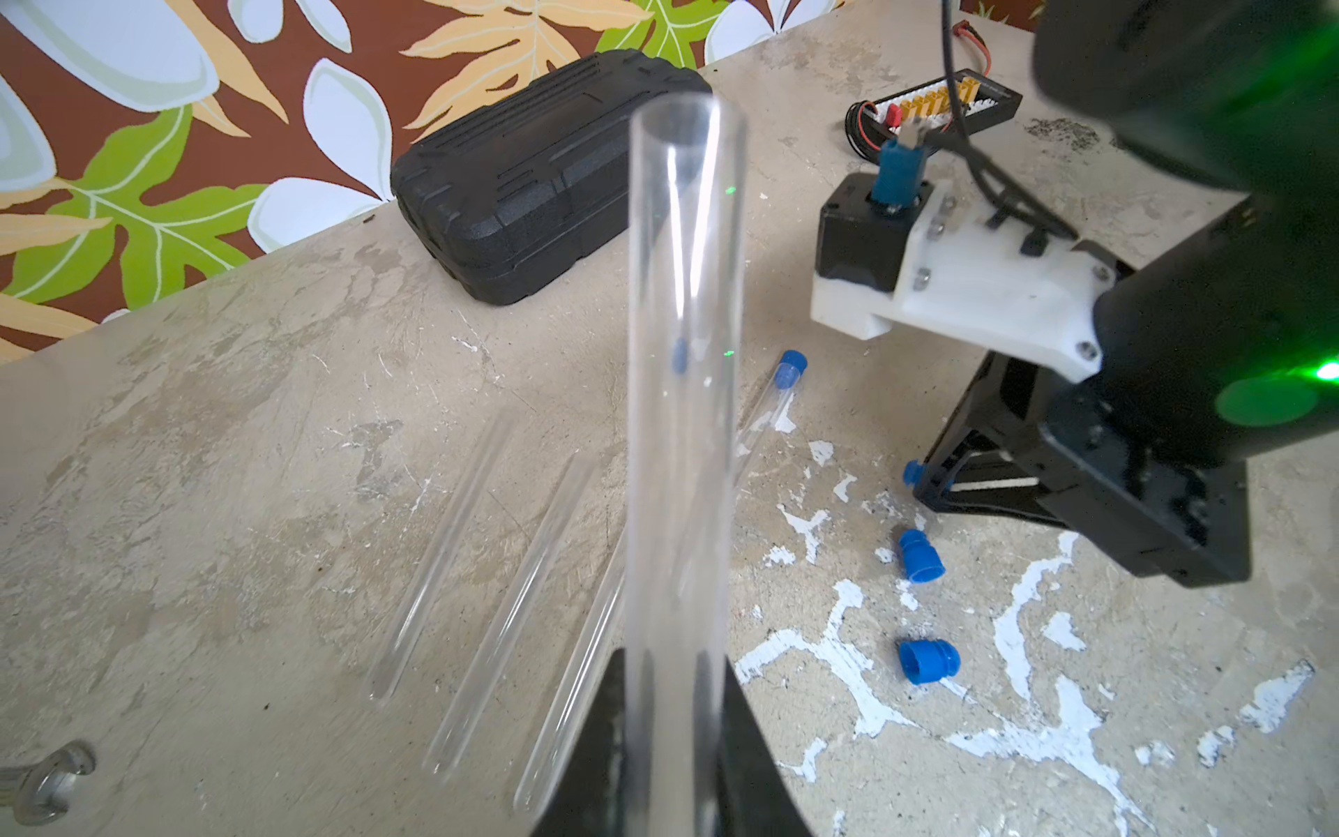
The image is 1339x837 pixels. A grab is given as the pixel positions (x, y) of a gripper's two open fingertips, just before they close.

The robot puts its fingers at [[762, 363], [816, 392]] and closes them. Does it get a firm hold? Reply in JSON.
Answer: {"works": true}

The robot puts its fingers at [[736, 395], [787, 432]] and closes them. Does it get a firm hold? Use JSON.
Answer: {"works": false, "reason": "misses"}

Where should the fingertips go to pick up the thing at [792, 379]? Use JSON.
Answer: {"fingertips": [[762, 365], [816, 390]]}

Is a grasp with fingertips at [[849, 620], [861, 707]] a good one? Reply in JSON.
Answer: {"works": false, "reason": "misses"}

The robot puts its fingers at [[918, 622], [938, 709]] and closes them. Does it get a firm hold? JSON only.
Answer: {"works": true}

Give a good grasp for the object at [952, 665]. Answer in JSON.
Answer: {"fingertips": [[914, 616], [941, 716]]}

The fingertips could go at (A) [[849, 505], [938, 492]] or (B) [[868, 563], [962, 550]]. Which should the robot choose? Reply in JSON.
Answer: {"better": "B", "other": "misses"}

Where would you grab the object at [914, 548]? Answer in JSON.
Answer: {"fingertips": [[877, 569], [949, 548]]}

